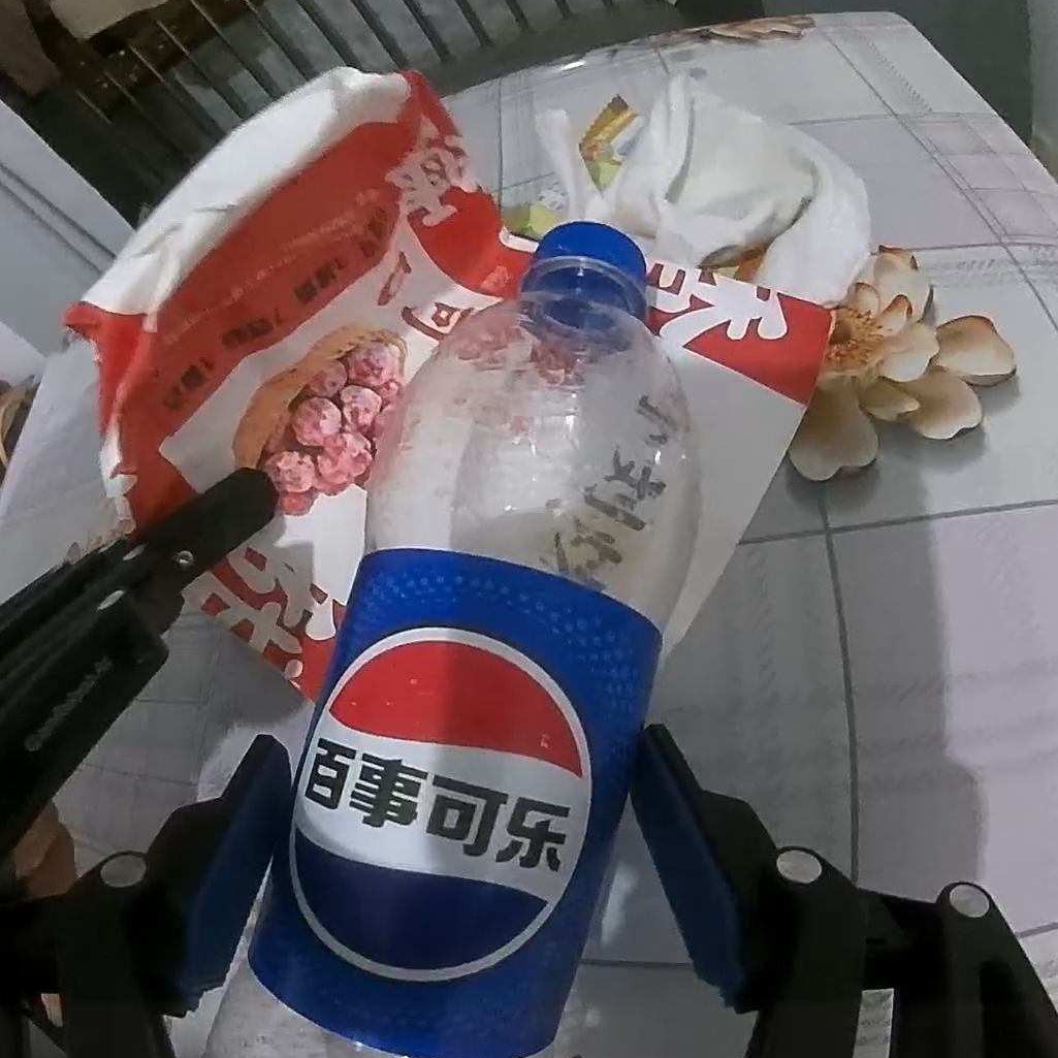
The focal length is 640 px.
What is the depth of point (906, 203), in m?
0.152
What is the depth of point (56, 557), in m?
0.319
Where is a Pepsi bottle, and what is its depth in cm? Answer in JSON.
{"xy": [500, 600], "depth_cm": 9.8}
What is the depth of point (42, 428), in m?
0.425
